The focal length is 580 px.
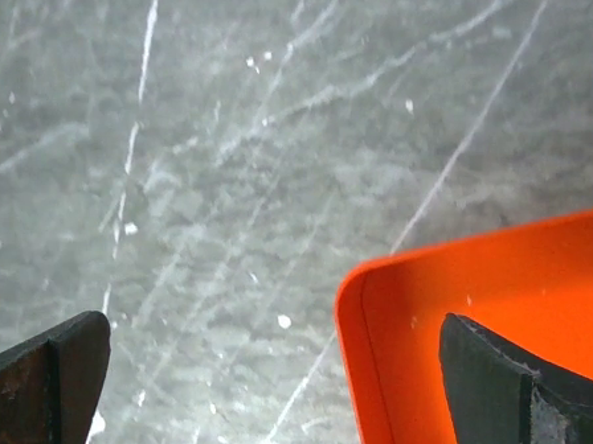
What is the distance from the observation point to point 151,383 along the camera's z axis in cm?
33.9

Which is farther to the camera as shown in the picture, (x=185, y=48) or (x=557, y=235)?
(x=185, y=48)

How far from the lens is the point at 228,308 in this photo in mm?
324

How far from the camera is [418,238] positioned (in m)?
0.290

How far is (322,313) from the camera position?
1.001ft

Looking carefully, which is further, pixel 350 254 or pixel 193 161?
pixel 193 161

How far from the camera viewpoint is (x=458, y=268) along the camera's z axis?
281mm

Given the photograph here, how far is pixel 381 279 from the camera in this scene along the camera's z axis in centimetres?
29.3

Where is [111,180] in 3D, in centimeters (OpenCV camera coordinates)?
(-11.4, -2.5, 35.5)

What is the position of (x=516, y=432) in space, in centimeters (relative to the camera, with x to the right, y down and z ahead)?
(3.8, 3.6, 9.6)

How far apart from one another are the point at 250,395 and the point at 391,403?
0.079m

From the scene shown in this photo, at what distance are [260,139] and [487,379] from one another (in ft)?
0.760

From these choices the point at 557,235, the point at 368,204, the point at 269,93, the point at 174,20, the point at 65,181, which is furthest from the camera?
the point at 65,181

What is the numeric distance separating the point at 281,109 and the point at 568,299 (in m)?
0.175

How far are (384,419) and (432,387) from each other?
29mm

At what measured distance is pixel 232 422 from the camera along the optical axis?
32.0 cm

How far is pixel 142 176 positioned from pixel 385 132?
0.148 meters

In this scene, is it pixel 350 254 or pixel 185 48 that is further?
pixel 185 48

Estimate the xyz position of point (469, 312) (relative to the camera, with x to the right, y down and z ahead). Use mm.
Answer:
(84, 44, 278)

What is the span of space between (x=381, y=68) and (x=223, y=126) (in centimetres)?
9.4

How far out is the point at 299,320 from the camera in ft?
1.015

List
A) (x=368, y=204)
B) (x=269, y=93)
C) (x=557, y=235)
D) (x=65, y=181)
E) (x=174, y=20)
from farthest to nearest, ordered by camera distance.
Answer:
1. (x=65, y=181)
2. (x=174, y=20)
3. (x=269, y=93)
4. (x=368, y=204)
5. (x=557, y=235)

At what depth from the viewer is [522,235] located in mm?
272
